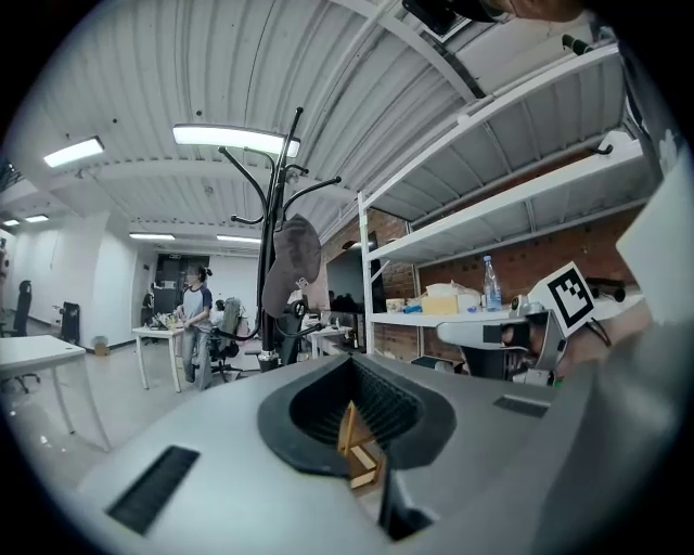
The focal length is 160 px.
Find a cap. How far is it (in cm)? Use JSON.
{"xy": [291, 256], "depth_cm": 37.7}
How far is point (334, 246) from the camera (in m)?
3.291
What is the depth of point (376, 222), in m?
2.125
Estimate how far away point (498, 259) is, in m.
0.904
